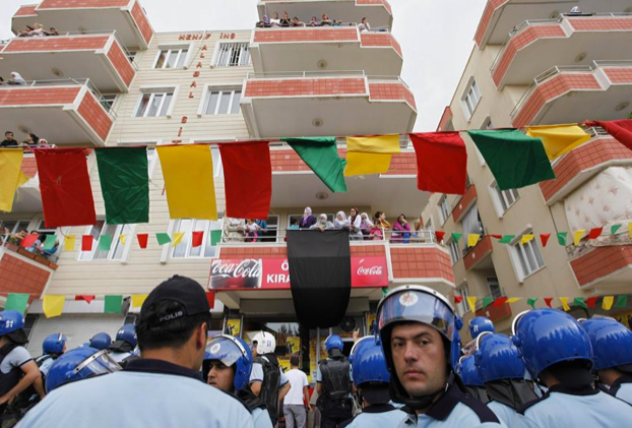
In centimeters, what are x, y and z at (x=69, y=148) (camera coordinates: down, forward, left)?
(-133, 673, 505)

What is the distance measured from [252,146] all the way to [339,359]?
4.49 m

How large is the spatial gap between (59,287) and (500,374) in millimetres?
13733

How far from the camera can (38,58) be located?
46.9 feet

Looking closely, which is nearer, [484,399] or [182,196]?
[484,399]

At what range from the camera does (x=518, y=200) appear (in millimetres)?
13358

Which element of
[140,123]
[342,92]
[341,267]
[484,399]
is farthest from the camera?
[140,123]

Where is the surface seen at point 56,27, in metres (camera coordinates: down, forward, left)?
(-9.31, 16.56, 12.99)

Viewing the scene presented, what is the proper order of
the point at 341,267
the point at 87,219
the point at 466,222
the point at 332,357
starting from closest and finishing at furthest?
the point at 332,357
the point at 87,219
the point at 341,267
the point at 466,222

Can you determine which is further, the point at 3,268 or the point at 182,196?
the point at 3,268

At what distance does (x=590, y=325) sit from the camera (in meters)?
3.21

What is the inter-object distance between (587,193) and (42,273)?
60.6ft

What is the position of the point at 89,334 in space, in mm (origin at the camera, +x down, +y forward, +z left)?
(4040, 10813, 7527)

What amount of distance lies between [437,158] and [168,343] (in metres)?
6.14

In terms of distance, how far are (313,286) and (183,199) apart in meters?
4.37

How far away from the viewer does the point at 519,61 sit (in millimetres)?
13678

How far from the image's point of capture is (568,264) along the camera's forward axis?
34.4 ft

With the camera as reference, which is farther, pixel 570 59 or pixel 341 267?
pixel 570 59

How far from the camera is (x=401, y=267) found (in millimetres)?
9898

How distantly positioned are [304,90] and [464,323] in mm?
13787

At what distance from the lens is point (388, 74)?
594 inches

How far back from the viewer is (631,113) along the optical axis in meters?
11.8

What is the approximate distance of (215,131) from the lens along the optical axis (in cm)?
1451
